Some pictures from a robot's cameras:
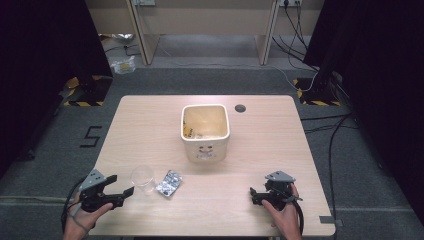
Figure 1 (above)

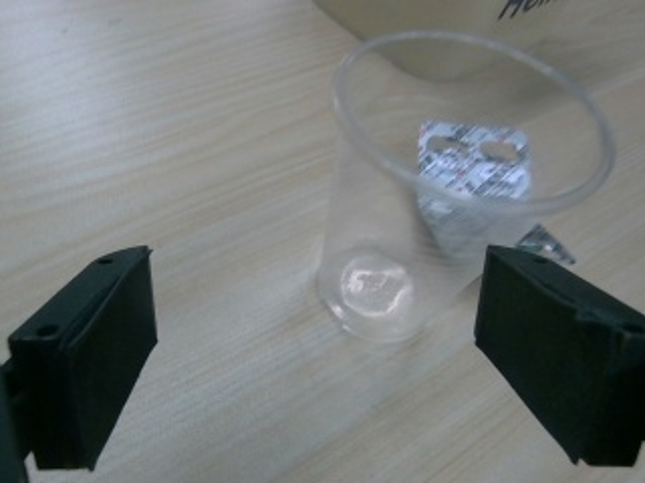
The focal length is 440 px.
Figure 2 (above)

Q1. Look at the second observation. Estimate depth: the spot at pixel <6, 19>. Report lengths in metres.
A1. 0.262m

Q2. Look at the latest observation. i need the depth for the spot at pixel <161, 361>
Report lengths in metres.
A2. 0.156m

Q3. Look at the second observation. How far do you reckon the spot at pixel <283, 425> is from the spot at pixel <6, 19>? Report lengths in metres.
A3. 0.302m

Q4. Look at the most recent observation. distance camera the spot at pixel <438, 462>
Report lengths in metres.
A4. 0.154m

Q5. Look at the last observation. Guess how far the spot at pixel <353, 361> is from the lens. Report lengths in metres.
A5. 0.170m

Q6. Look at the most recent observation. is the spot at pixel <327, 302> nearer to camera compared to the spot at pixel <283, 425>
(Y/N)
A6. N

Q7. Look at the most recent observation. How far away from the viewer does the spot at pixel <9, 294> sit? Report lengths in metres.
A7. 0.160m

